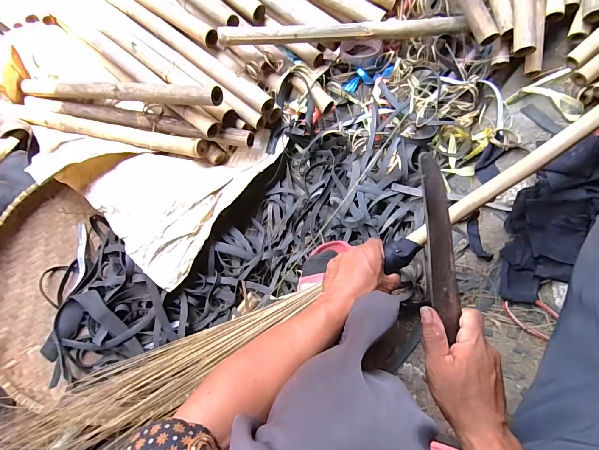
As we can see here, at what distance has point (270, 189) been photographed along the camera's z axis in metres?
0.751

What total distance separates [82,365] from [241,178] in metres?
0.529

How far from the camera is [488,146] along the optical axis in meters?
0.600

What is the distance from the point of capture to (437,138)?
665 mm

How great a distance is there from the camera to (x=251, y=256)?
0.710 m

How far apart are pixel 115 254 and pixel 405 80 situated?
72.8 cm

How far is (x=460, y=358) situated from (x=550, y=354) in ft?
0.840

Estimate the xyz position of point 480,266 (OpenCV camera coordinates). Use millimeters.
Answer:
(324, 75, 600)

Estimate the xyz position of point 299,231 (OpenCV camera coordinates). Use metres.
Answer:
(0.000, 0.014, 0.728)

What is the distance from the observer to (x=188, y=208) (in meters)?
0.695

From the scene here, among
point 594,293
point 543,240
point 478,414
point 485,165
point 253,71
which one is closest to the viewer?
point 478,414

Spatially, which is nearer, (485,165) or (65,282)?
(485,165)

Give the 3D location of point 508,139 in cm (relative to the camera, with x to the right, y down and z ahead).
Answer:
(36.0, -14.8, 58.0)

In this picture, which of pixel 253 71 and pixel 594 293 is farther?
pixel 253 71

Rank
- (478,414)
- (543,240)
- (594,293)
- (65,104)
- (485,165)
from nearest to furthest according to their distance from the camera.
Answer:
(478,414)
(594,293)
(543,240)
(485,165)
(65,104)

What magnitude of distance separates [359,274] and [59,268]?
692 millimetres

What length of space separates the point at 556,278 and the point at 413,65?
48.2 centimetres

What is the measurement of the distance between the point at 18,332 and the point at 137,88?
577 mm

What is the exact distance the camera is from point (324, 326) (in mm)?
398

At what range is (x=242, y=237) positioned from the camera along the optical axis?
737mm

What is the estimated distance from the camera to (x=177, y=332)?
701 mm

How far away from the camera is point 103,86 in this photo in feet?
2.391
